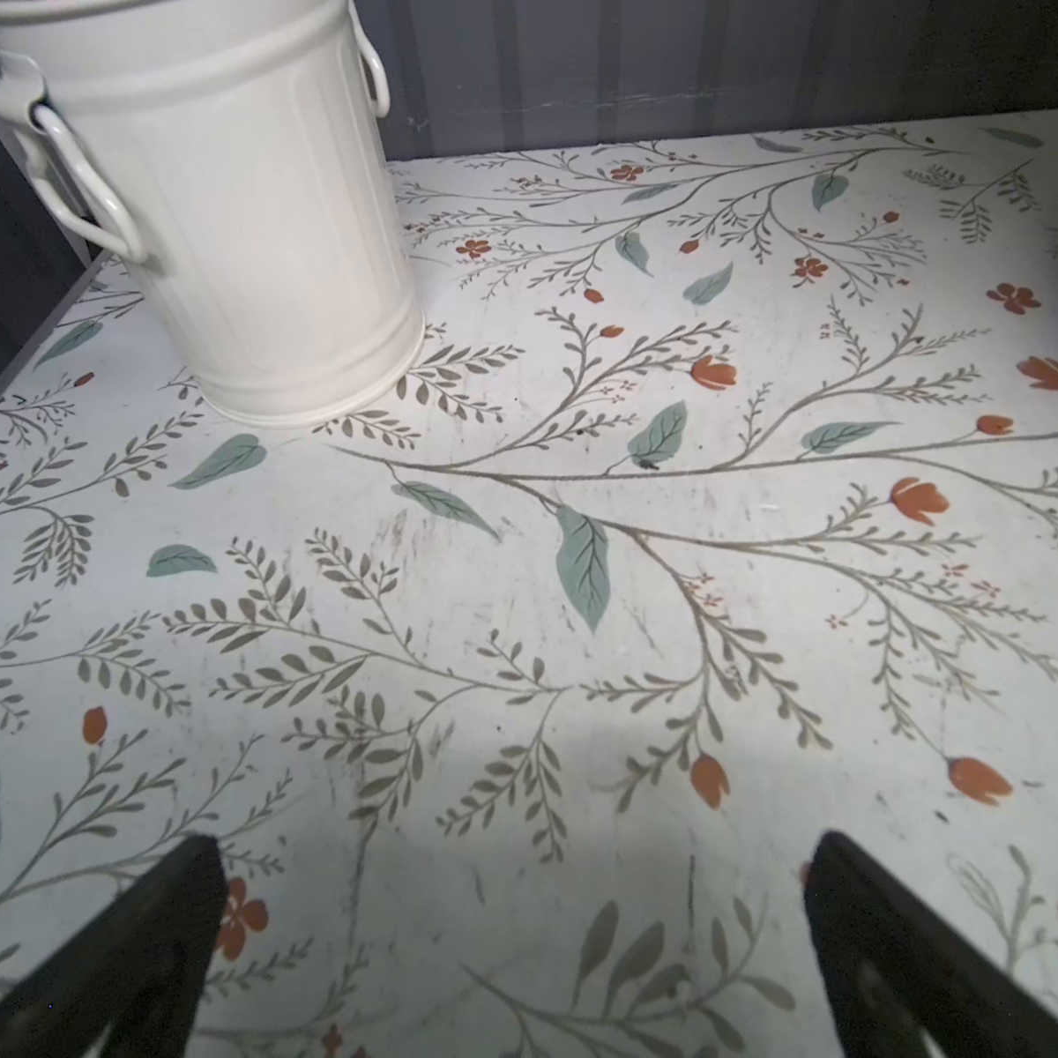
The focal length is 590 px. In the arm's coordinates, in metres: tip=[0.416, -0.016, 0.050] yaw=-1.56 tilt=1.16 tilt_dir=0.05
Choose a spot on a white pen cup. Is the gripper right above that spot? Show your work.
White pen cup: pixel (234, 230)
Spot straight below the gripper: (529, 905)
Gap right in the picture ≈ -0.071 m
Gap up in the picture ≈ 0.141 m
Picture right, in the arm's axes = (cos(yaw), sin(yaw)) = (cos(-1.56), sin(-1.56)) = (0.011, -1.000)
Picture up, in the arm's axes = (-sin(yaw), cos(yaw)) = (1.000, 0.011)
Move = gap right × picture right + gap up × picture up = -0.071 × (0.011, -1.000) + 0.141 × (1.000, 0.011) = (0.140, 0.073) m
Goal = tip + move = (0.416, -0.016) + (0.140, 0.073) = (0.556, 0.057) m
Length of the move = √(0.140² + 0.073²) = 0.158 m
Lined up (within 0.02 m)? 0.158 ≥ 0.02, so no
